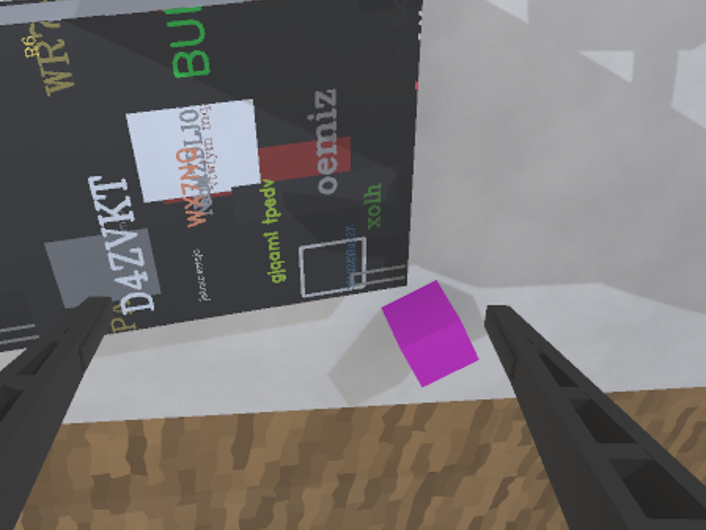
(1) Find the distance between the block located at <430, 334> and the camera. A rough figure will do. Say it as you would aloud.
Solution: thirty-four centimetres
(2) Determine whether point <667, 238> is located at a distance greater than 92 centimetres from the camera.
Solution: nope
(3) For the book located at <143, 147> and point <508, 33>, which is farther from the camera?
Solution: point <508, 33>
(4) Looking at this photo, what's the depth of point <466, 288>? A rough figure will do. Say it as you would aloud.
Solution: thirty-seven centimetres
(5) Point <186, 420> is how far from the camera? A rough figure will do. Say it as you would aloud.
Solution: one hundred thirty-three centimetres
(6) What's the camera depth reading for point <478, 287>? A rough figure will do. Say it as you would aloud.
Solution: thirty-seven centimetres
(7) Which is the closer of the two, point <272, 85> or point <134, 401>?
Solution: point <272, 85>
